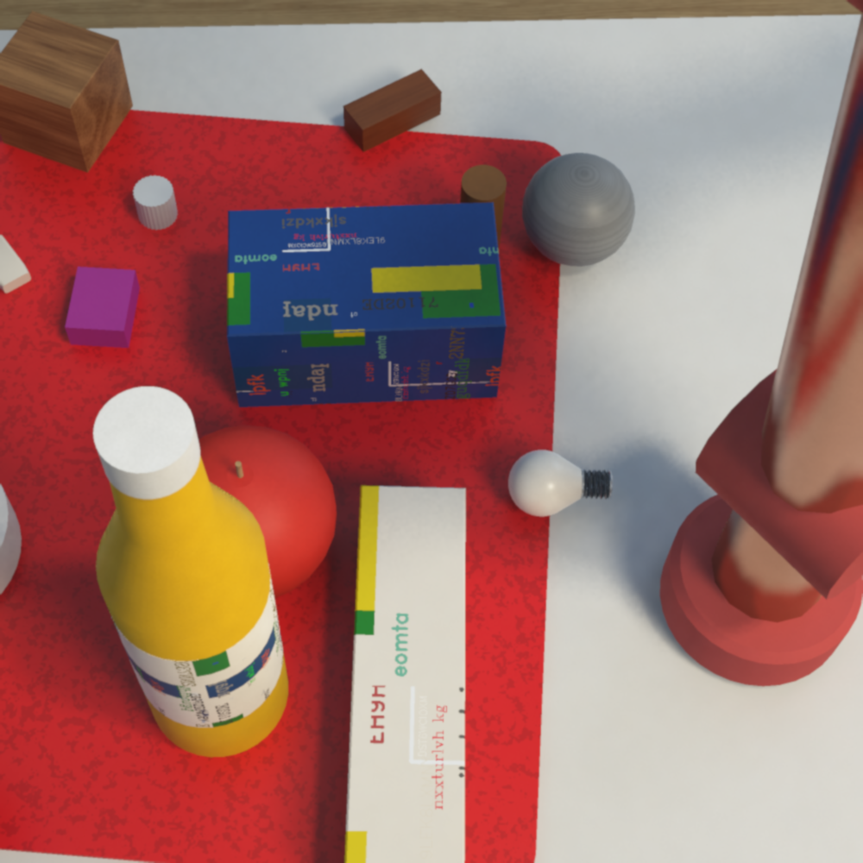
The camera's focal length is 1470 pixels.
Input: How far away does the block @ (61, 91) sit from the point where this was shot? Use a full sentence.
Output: Along the camera's viewing axis, the block @ (61, 91) is 0.742 meters out.
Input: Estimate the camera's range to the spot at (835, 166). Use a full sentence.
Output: In camera coordinates, the spot at (835, 166) has a depth of 0.361 meters.
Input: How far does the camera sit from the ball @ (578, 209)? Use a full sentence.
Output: Looking through the camera, the ball @ (578, 209) is about 0.714 meters away.
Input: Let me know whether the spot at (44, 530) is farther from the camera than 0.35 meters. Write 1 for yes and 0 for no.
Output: 1
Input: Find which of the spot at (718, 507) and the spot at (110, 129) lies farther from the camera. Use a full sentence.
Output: Of the spot at (718, 507) and the spot at (110, 129), the one with the larger depth is the spot at (110, 129).
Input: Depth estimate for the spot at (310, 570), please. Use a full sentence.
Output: The picture puts the spot at (310, 570) at a depth of 0.634 meters.
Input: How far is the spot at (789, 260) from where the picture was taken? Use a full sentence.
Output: The distance from the camera to the spot at (789, 260) is 0.769 meters.
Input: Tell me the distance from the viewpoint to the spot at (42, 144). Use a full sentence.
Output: The spot at (42, 144) is at a depth of 0.775 meters.
